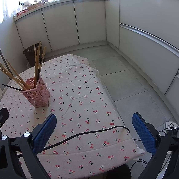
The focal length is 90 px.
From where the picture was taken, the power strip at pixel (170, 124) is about 39.4 centimeters away.
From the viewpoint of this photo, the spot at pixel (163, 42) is 38.4 centimeters away.
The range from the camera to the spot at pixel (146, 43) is 54.4 centimeters.
